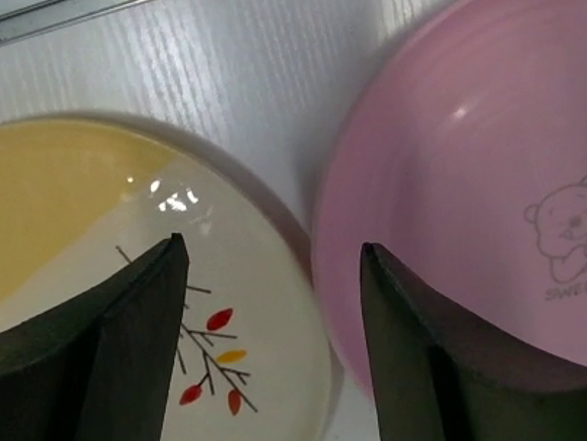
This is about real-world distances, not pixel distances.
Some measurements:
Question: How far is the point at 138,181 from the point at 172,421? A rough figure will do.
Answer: 11cm.

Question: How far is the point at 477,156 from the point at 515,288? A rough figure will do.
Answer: 6cm.

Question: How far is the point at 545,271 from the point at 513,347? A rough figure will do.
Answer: 16cm.

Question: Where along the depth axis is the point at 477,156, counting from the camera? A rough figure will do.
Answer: 21cm.

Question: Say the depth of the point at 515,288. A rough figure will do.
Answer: 23cm.

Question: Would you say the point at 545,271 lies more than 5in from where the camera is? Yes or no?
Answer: Yes.

